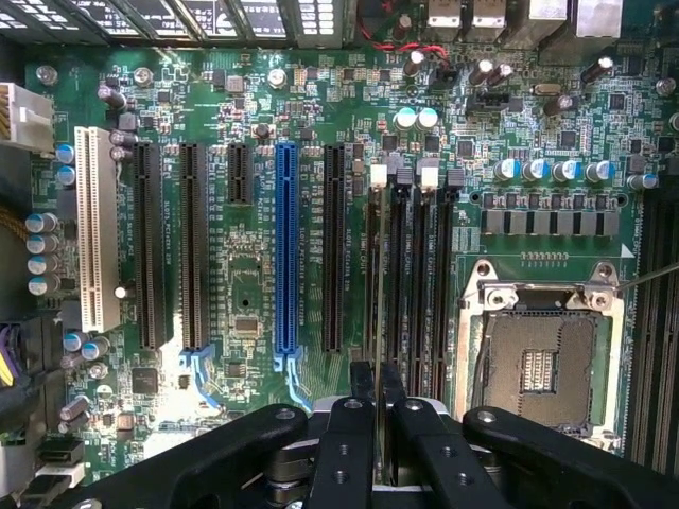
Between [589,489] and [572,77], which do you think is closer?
[589,489]

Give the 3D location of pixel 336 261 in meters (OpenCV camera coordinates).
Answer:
(-0.001, 0.001, 0.182)

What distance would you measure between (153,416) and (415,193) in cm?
15.6

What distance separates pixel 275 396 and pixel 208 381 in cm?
3.1

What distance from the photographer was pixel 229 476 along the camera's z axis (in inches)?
3.45

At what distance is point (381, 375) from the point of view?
0.146m

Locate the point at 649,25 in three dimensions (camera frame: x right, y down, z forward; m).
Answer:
(0.133, -0.100, 0.176)

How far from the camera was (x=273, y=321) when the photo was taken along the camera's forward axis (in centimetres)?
18.8

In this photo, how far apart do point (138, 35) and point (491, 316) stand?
0.633 ft

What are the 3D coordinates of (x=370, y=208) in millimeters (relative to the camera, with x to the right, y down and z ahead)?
(14, -22, 182)

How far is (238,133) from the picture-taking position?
0.181 meters

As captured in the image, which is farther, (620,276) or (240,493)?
(620,276)

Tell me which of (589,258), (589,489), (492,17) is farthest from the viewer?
(589,258)

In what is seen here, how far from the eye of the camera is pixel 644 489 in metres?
0.073

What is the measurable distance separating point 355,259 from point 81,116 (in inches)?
5.28

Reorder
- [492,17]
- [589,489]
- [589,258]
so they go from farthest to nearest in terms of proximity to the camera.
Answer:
[589,258], [492,17], [589,489]

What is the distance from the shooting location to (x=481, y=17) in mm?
162

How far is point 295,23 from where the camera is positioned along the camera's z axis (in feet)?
0.515

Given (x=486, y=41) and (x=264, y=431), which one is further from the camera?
(x=486, y=41)

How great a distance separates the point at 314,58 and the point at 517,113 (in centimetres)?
9.1

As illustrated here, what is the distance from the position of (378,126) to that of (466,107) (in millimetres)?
39

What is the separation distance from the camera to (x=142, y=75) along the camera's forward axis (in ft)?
0.579

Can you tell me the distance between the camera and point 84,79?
17.7cm
